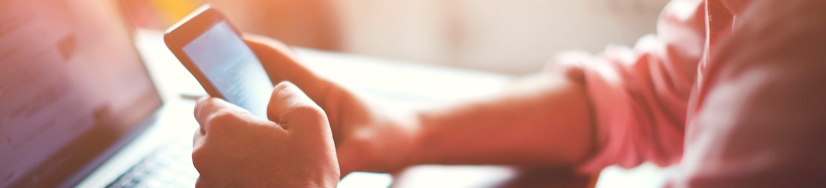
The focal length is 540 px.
What's the range from the camera to the smartphone? [cm] Answer: 40.6 centimeters
